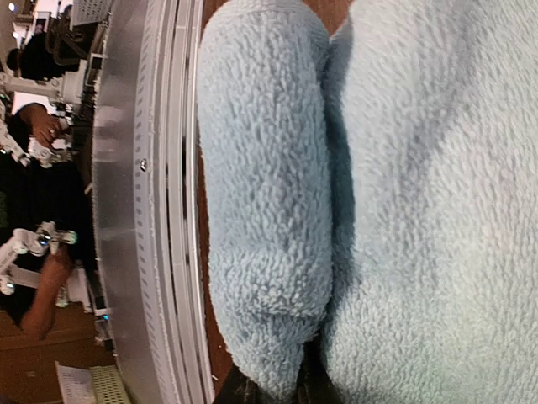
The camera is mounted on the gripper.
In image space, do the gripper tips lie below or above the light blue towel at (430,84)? below
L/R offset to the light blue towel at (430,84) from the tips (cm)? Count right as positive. 2.9
